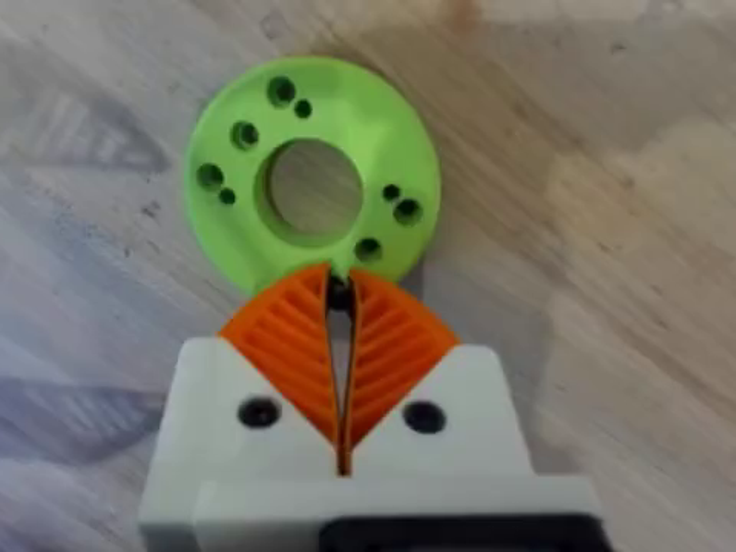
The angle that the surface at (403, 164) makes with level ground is 3°.
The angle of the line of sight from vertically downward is 17°.
